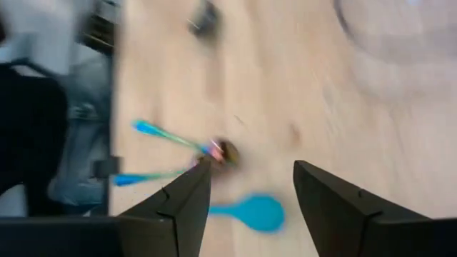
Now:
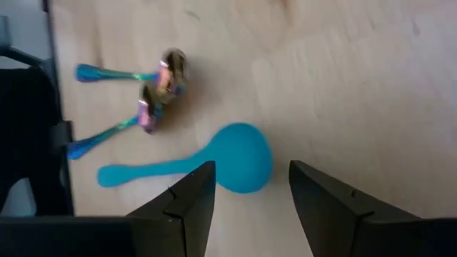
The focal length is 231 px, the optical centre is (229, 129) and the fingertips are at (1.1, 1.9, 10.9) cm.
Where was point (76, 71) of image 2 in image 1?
[136, 123]
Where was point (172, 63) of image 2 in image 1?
[226, 150]
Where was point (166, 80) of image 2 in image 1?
[217, 158]
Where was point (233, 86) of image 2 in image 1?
[259, 170]
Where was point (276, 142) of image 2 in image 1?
[289, 206]
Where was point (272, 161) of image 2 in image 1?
[284, 216]
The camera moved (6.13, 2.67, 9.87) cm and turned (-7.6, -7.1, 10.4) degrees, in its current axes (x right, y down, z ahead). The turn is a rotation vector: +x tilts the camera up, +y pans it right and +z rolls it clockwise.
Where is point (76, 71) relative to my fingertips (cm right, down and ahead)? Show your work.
Match in image 1: (136, 123)
Lens distortion: small
Corrected for the turn = (136, 123) rotated by (7.6, 7.1, -10.4) degrees = (165, 107)
Parallax in x = 165 - 76 = 89 px
Pixels from centre = 165 - 229 = -64 px
Depth = (focal length * move right - pixels from centre * move ahead) / parallax = (231 * 6.13 - (-64) * 9.87) / 89 = (1416.03 - (-631.68)) / 89 = 2047.71 / 89 = 23.0 cm
Right of the camera: about -15.4 cm
Down from the camera: about -5.8 cm
Offset = (right, down, depth) - fingertips = (-15.4, -5.8, 23.0) - (1.1, 1.9, 10.9) = (-16.5, -7.7, 12.1) cm
Between the fingers? no
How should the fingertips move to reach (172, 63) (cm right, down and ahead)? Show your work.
Match in image 1: (226, 150)
Lens distortion: small
Corrected for the turn = (226, 150) rotated by (7.6, 7.1, -10.4) degrees = (256, 117)
Parallax in x = 256 - 172 = 84 px
Pixels from centre = 256 - 229 = 27 px
Depth = (focal length * move right - pixels from centre * move ahead) / parallax = (231 * 6.13 - 27 * 9.87) / 84 = (1416.03 - 266.49) / 84 = 1149.54 / 84 = 13.7 cm
Right of the camera = (x - centre x) * depth / focal length = (172 - 229) * 13.7 / 231 = -3.4 cm
Down from the camera = (y - centre y) * depth / focal length = (63 - 129) * 13.7 / 231 = -3.9 cm
Offset = (right, down, depth) - fingertips = (-3.4, -3.9, 13.7) - (1.1, 1.9, 10.9) = (-4.5, -5.8, 2.8) cm
Between the fingers? no
